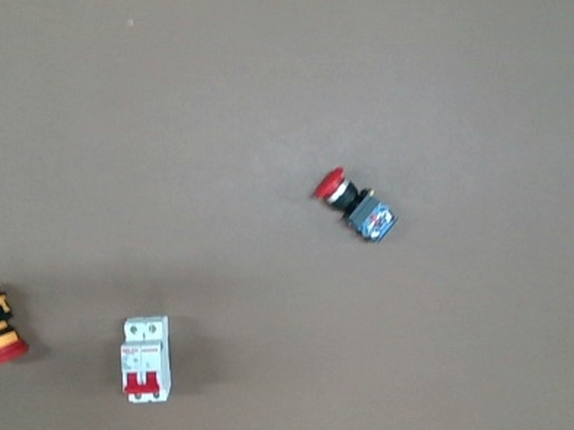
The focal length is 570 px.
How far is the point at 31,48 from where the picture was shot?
0.552 meters

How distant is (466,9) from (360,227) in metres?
0.248

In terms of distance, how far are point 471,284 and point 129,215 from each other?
35.8 cm

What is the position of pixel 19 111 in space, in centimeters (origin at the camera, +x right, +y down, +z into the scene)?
(-26.2, -10.1, 55.1)

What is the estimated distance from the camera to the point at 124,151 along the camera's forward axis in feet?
1.838

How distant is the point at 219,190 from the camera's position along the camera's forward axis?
0.568 meters

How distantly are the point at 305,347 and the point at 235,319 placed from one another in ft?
0.256

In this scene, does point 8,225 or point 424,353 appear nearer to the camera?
point 8,225

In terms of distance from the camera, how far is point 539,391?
0.598 metres

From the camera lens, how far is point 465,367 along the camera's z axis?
0.591 m

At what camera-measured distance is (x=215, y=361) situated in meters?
0.569

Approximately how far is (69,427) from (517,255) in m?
0.497

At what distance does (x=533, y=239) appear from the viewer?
59.5 cm

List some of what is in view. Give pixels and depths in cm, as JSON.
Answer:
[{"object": "white circuit breaker", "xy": [148, 357], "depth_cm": 50.5}]

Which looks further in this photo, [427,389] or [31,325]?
[427,389]

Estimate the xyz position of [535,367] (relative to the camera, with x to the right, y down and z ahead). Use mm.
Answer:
(264, 163, 597)

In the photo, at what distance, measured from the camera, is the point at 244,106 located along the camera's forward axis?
0.570m

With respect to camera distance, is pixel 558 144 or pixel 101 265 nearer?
pixel 101 265
